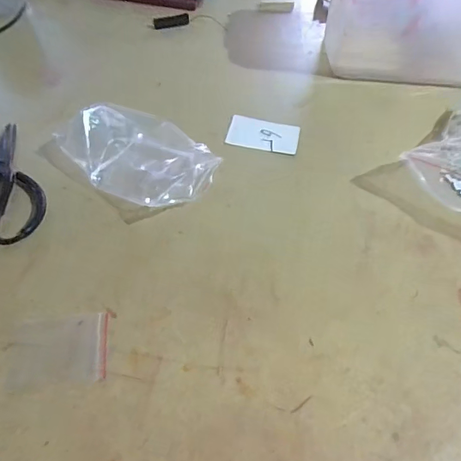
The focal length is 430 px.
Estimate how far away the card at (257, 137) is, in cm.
57.0
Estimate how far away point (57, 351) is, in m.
0.372
